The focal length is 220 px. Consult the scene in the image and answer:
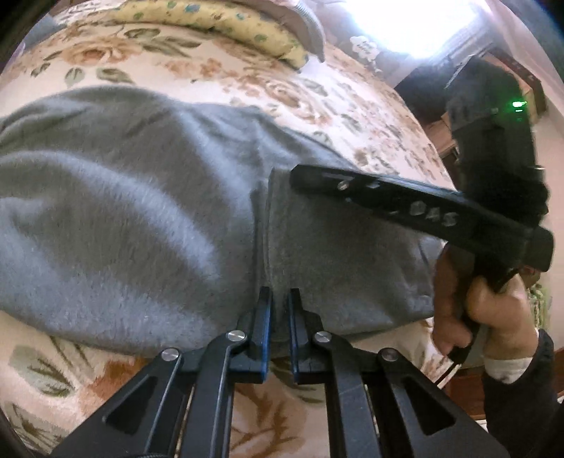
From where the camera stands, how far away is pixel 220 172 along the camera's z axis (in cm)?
15.3

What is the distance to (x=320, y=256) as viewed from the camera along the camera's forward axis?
15.8cm

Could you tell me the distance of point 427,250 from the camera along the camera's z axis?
249 millimetres

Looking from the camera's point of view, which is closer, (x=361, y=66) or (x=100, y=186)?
(x=100, y=186)

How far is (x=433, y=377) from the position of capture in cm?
22.9

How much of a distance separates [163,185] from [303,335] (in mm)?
123

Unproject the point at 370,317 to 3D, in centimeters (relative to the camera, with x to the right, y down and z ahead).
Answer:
(7.9, 6.8, 16.9)

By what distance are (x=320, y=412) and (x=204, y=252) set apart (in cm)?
15.0

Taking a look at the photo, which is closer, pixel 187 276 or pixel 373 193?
pixel 373 193

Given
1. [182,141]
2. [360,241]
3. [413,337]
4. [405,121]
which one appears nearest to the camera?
[182,141]

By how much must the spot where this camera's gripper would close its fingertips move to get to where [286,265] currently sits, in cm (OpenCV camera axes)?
(0.5, -1.7, 1.3)

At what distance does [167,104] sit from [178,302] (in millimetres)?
150

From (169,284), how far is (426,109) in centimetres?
261.0

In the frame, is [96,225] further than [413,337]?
No

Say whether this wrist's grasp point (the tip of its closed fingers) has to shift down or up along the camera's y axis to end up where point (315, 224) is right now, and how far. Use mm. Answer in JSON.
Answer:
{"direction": "up", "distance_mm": 46}

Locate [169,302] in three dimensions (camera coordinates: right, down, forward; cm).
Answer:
(-6.2, 3.6, 10.7)

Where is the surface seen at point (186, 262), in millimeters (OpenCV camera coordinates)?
(-53, 14, 117)

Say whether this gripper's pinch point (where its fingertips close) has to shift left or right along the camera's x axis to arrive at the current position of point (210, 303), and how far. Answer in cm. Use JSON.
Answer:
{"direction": "left", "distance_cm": 4.0}

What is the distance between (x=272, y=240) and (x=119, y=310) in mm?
105

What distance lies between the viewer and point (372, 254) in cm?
18.7

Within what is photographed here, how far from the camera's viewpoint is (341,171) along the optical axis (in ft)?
0.40

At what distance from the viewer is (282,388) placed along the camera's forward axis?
4.88 inches

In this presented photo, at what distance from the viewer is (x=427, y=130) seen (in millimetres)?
1777

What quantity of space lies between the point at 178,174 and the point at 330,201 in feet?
0.39

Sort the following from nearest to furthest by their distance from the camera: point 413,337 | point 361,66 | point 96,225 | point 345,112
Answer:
1. point 96,225
2. point 413,337
3. point 345,112
4. point 361,66

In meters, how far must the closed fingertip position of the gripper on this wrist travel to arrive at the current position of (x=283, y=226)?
0.05

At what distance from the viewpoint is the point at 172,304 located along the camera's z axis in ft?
0.35
